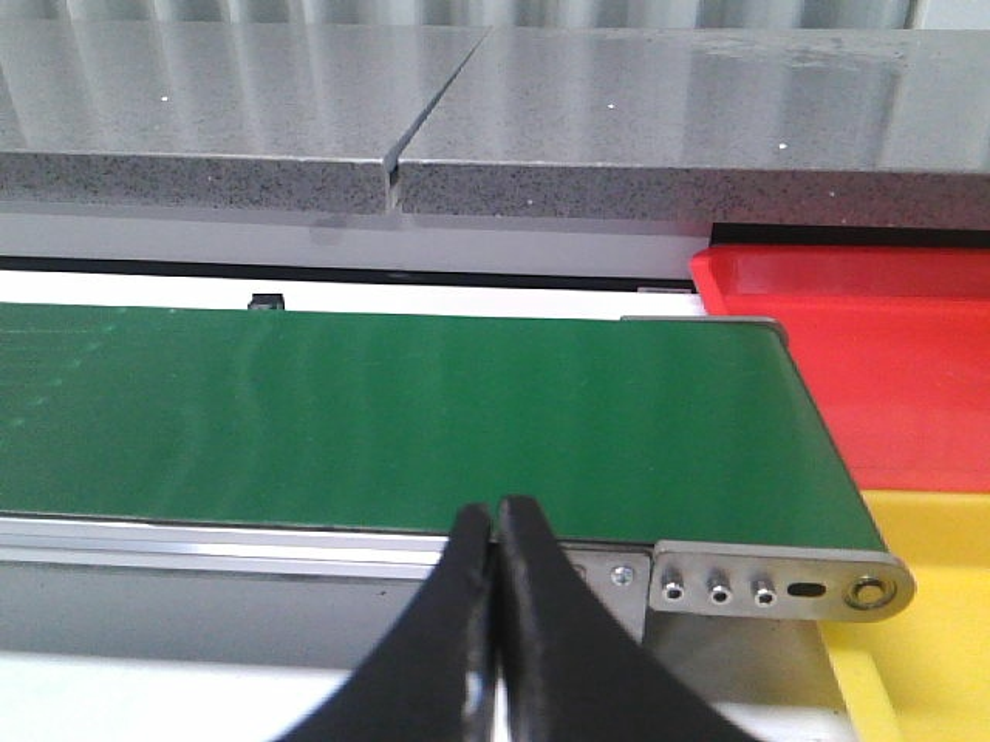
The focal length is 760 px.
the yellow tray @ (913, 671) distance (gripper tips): 9.5 in
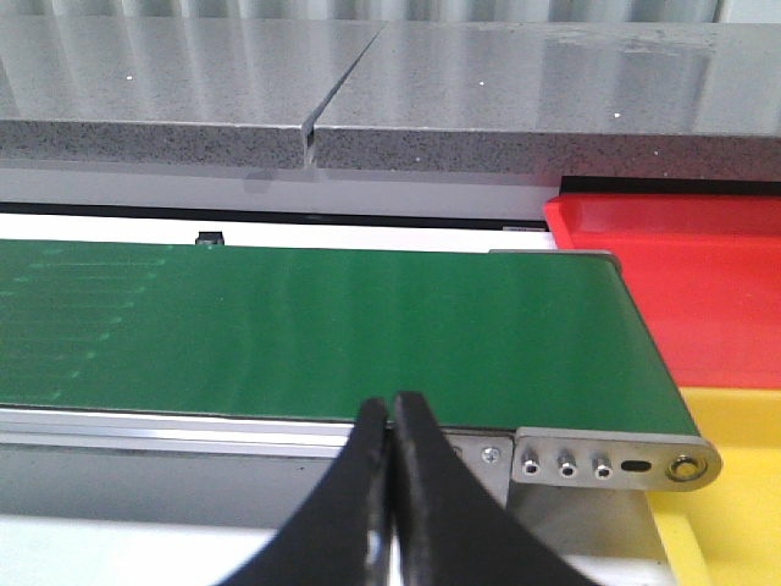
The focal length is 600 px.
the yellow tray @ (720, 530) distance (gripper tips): 9.5 in
